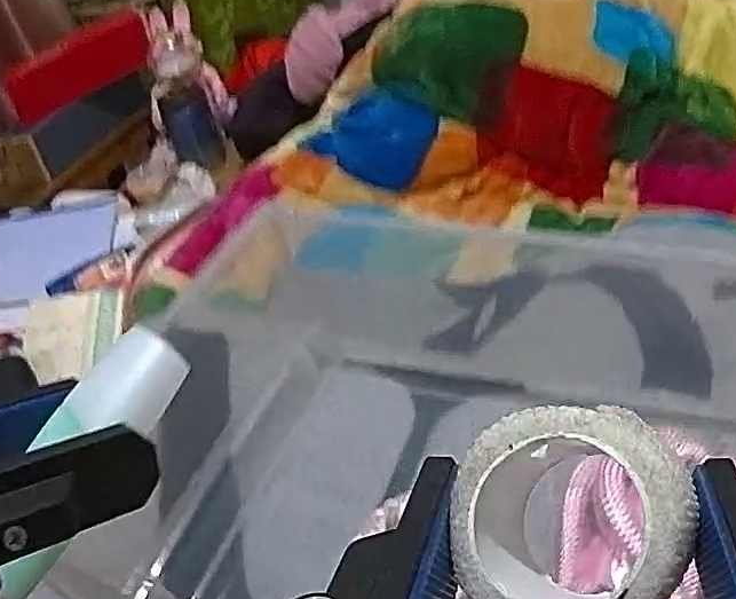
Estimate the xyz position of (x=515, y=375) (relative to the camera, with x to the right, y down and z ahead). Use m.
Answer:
(0.055, 0.029, 0.263)

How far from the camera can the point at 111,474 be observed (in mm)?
136

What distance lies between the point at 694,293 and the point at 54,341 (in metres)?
0.713

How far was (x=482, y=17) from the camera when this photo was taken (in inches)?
26.00

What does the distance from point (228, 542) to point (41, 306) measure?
2.089 feet

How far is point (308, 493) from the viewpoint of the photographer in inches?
10.19

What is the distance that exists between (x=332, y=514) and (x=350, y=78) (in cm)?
58.7

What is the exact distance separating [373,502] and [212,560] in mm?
66

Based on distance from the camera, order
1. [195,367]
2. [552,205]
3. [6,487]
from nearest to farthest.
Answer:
[6,487] < [195,367] < [552,205]

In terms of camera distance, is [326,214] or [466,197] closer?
[326,214]

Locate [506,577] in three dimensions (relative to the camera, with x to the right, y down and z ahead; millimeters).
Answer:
(19, 42, 99)

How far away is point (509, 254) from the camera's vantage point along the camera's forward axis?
22.8 cm

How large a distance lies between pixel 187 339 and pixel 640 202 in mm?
504

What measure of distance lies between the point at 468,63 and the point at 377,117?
4.05 inches

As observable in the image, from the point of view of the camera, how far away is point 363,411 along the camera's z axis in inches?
11.13

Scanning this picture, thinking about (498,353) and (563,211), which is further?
(563,211)

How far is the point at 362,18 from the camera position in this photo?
96.3 centimetres

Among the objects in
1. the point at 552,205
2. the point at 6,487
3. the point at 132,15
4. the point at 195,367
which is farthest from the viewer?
the point at 132,15

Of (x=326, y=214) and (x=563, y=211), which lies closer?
(x=326, y=214)

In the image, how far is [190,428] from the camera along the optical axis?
0.813ft

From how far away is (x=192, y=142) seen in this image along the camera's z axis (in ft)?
3.629

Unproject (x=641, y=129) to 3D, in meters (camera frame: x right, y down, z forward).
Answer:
(0.262, -0.169, 0.642)

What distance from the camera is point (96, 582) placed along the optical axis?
24.7 centimetres
